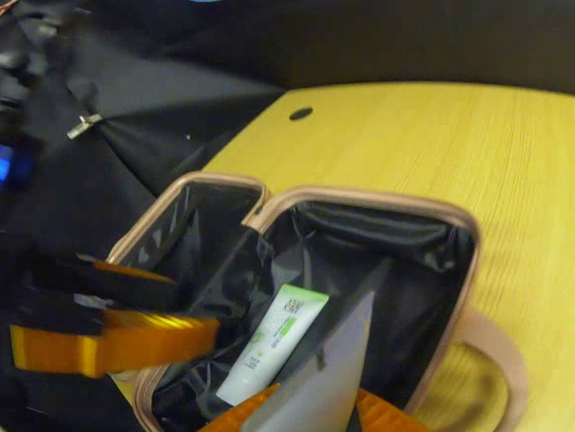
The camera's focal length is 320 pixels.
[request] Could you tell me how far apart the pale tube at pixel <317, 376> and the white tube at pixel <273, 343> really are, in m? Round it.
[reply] 0.21
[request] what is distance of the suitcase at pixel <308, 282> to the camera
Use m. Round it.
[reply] 0.33
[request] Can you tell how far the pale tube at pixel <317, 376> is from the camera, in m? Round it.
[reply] 0.09
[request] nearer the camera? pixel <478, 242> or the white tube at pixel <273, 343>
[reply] pixel <478, 242>
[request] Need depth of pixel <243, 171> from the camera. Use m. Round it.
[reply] 0.61
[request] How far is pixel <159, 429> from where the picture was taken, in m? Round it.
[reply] 0.19
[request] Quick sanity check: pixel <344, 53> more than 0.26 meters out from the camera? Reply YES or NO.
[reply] YES
